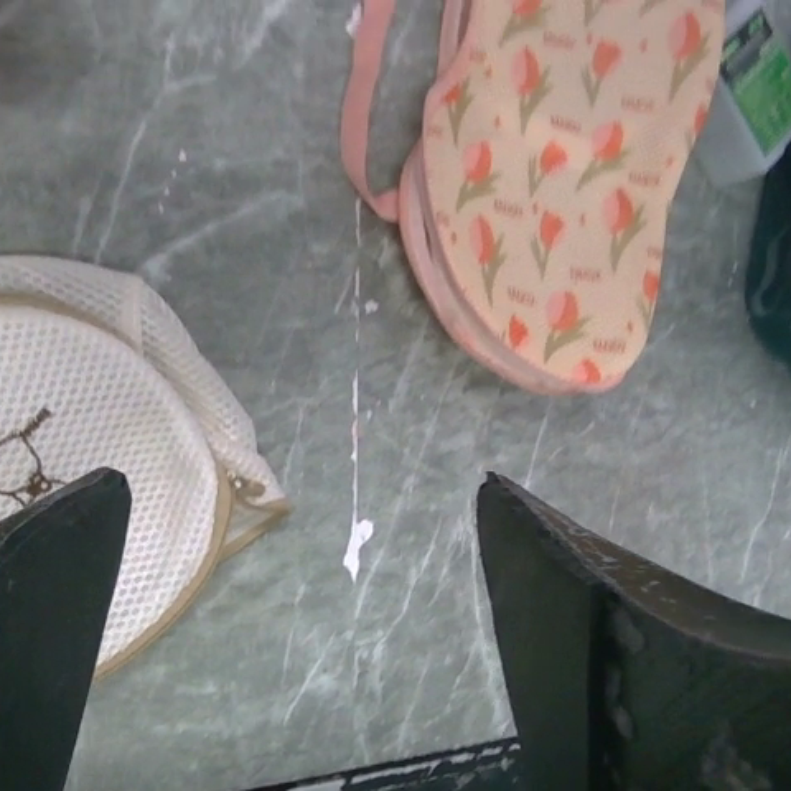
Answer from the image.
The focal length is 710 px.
Figure out the distance from the fingertips to the laundry bag at (23, 374). I need it in millimeters. Answer in JSON.
Answer: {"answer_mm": 191}
